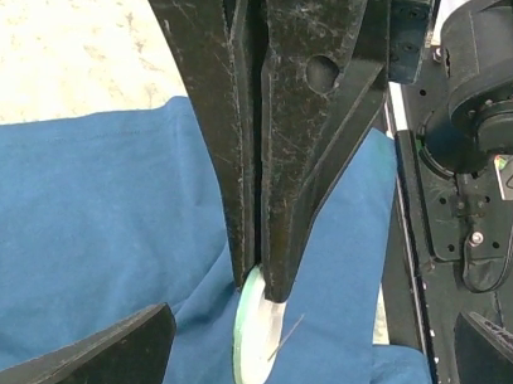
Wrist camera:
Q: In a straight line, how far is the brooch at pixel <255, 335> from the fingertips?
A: Something like 1.7 cm.
